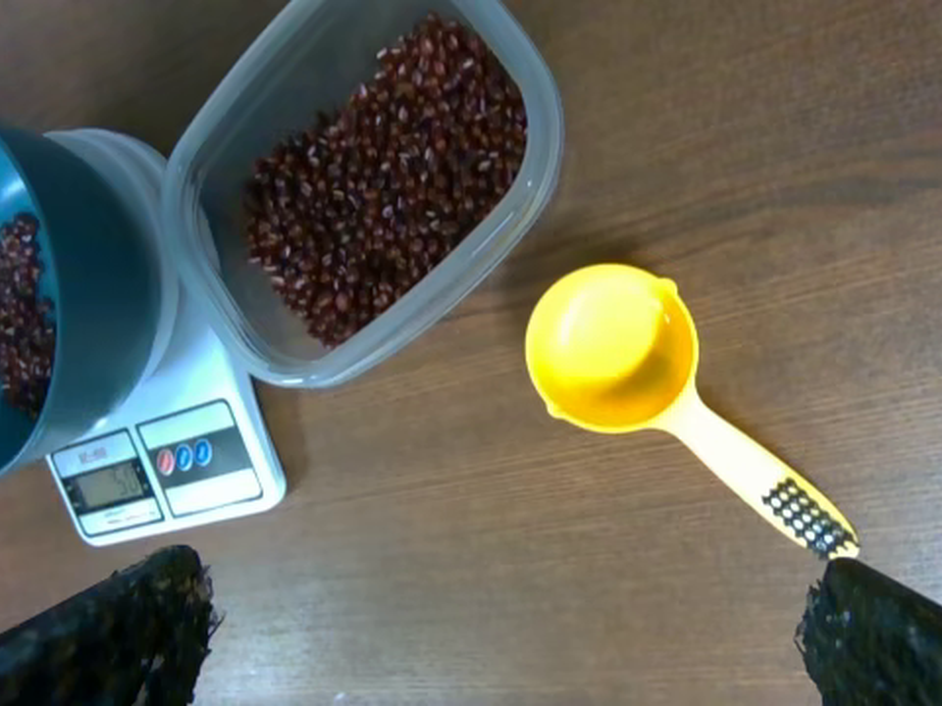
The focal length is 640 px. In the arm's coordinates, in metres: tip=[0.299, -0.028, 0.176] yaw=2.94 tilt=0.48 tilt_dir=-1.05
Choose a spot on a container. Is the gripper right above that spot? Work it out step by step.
Container: at (307, 61)
Where the gripper would land: (653, 417)
Error right in the picture ≈ -0.126 m
Error up in the picture ≈ 0.134 m
Picture right, in the arm's axes = (cos(yaw), sin(yaw)) = (cos(2.94), sin(2.94)) = (-0.980, 0.200)
Picture up, in the arm's axes = (-sin(yaw), cos(yaw)) = (-0.200, -0.980)
Move = error right × picture right + error up × picture up = -0.126 × (-0.980, 0.200) + 0.134 × (-0.200, -0.980) = (0.097, -0.157) m
Goal = tip + move = (0.299, -0.028) + (0.097, -0.157) = (0.396, -0.185) m
Length of the move = √(0.097² + (-0.157)²) = 0.185 m
Lined up (within 0.02 m)? 0.185 ≥ 0.02, so no
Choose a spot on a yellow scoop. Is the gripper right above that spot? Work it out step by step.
Yellow scoop: at (611, 330)
Where the gripper would land: (653, 417)
Error right in the picture ≈ -0.018 m
Error up in the picture ≈ 0.032 m
Picture right, in the arm's axes = (cos(yaw), sin(yaw)) = (cos(2.94), sin(2.94)) = (-0.980, 0.200)
Picture up, in the arm's axes = (-sin(yaw), cos(yaw)) = (-0.200, -0.980)
Move = error right × picture right + error up × picture up = -0.018 × (-0.980, 0.200) + 0.032 × (-0.200, -0.980) = (0.011, -0.035) m
Goal = tip + move = (0.299, -0.028) + (0.011, -0.035) = (0.310, -0.063) m
Length of the move = √(0.011² + (-0.035)²) = 0.037 m
Lined up (within 0.02 m)? 0.037 ≥ 0.02, so no
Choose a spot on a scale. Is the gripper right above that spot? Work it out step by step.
Scale: at (171, 469)
Where the gripper would land: (653, 417)
Error right in the picture ≈ -0.257 m
Error up in the picture ≈ -0.046 m
Picture right, in the arm's axes = (cos(yaw), sin(yaw)) = (cos(2.94), sin(2.94)) = (-0.980, 0.200)
Picture up, in the arm's axes = (-sin(yaw), cos(yaw)) = (-0.200, -0.980)
Move = error right × picture right + error up × picture up = -0.257 × (-0.980, 0.200) + (-0.046) × (-0.200, -0.980) = (0.261, -0.006) m
Goal = tip + move = (0.299, -0.028) + (0.261, -0.006) = (0.560, -0.034) m
Length of the move = √(0.261² + (-0.006)²) = 0.261 m
Lined up (within 0.02 m)? 0.261 ≥ 0.02, so no
